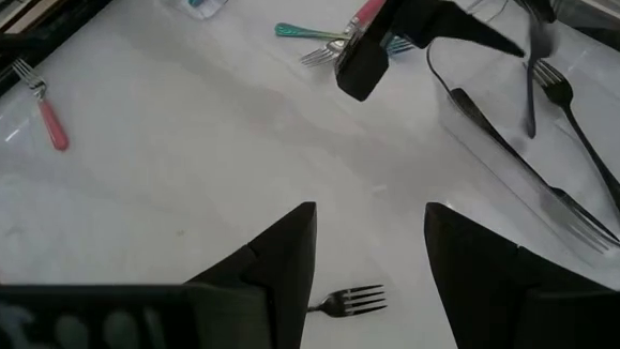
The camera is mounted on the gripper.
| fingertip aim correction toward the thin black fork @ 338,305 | 13mm left; 207mm down |
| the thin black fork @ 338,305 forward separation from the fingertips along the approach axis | 178mm |
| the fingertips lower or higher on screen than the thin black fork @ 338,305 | higher |
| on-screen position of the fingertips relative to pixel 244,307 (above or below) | above |
